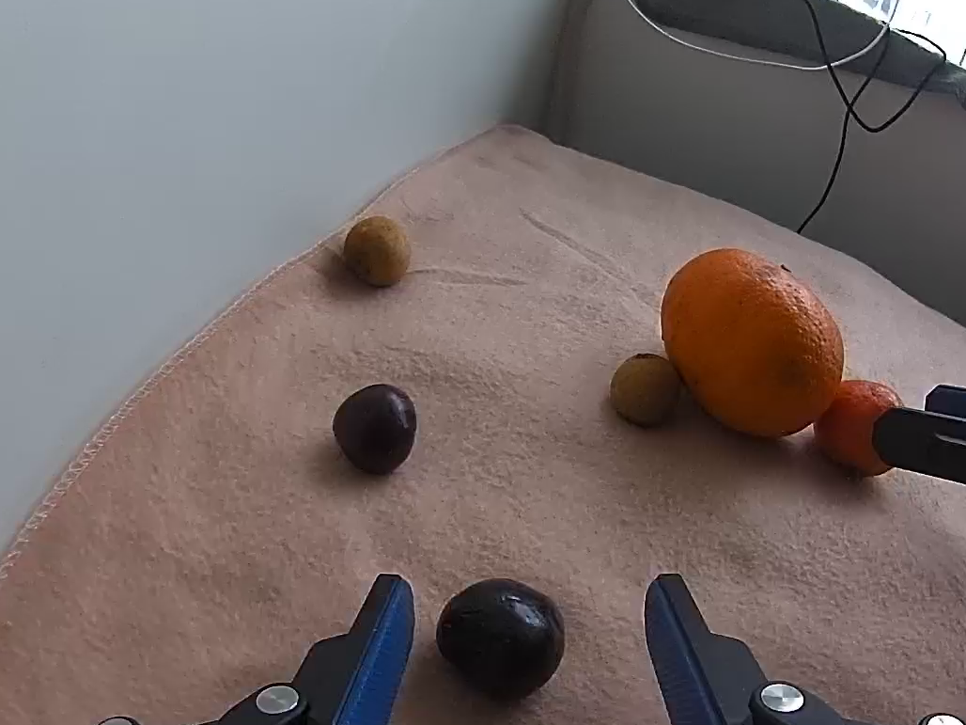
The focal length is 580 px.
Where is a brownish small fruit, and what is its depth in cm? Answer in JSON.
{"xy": [377, 248], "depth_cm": 21.7}
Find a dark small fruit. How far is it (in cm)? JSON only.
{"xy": [502, 638], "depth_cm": 11.7}
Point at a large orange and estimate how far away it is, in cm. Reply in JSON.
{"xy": [753, 341], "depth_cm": 17.4}
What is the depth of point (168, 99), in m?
0.111
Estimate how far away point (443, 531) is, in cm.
15.3
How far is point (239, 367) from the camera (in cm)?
17.5
